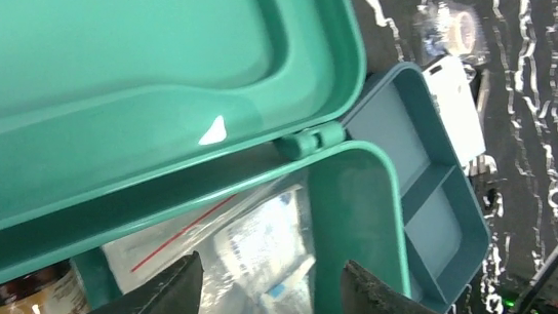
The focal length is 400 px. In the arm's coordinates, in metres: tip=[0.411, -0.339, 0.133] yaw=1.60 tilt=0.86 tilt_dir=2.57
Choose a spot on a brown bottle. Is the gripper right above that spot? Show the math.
Brown bottle: pixel (24, 304)
Spot straight below the gripper: (228, 243)
Error right in the image ≈ -0.080 m
Error up in the image ≈ -0.023 m
Image right, in the arm's axes = (cos(yaw), sin(yaw)) = (cos(1.60), sin(1.60)) = (-0.029, 1.000)
Image up, in the arm's axes = (-sin(yaw), cos(yaw)) = (-1.000, -0.029)
Move = error right · image right + error up · image up = -0.080 · (-0.029, 1.000) + (-0.023) · (-1.000, -0.029) = (0.025, -0.079) m
Goal = tip + move = (0.411, -0.339) + (0.025, -0.079) = (0.436, -0.418) m
Length of the move = √(0.025² + (-0.079)²) = 0.083 m
Lined up (within 0.02 m)? 0.083 ≥ 0.02, so no
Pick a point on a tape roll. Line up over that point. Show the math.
Tape roll: pixel (455, 28)
Spot straight below the gripper: (228, 243)
Error right in the image ≈ 0.227 m
Error up in the image ≈ 0.130 m
Image right, in the arm's axes = (cos(yaw), sin(yaw)) = (cos(1.60), sin(1.60)) = (-0.029, 1.000)
Image up, in the arm's axes = (-sin(yaw), cos(yaw)) = (-1.000, -0.029)
Move = error right · image right + error up · image up = 0.227 · (-0.029, 1.000) + 0.130 · (-1.000, -0.029) = (-0.137, 0.223) m
Goal = tip + move = (0.411, -0.339) + (-0.137, 0.223) = (0.274, -0.116) m
Length of the move = √((-0.137)² + 0.223²) = 0.262 m
Lined up before moving (within 0.02 m)? 0.262 ≥ 0.02, so no
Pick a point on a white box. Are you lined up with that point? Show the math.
White box: pixel (461, 99)
Spot straight below the gripper: (228, 243)
Error right in the image ≈ 0.261 m
Error up in the image ≈ 0.078 m
Image right, in the arm's axes = (cos(yaw), sin(yaw)) = (cos(1.60), sin(1.60)) = (-0.029, 1.000)
Image up, in the arm's axes = (-sin(yaw), cos(yaw)) = (-1.000, -0.029)
Move = error right · image right + error up · image up = 0.261 · (-0.029, 1.000) + 0.078 · (-1.000, -0.029) = (-0.086, 0.259) m
Goal = tip + move = (0.411, -0.339) + (-0.086, 0.259) = (0.325, -0.080) m
Length of the move = √((-0.086)² + 0.259²) = 0.273 m
Lined up (within 0.02 m)? 0.273 ≥ 0.02, so no
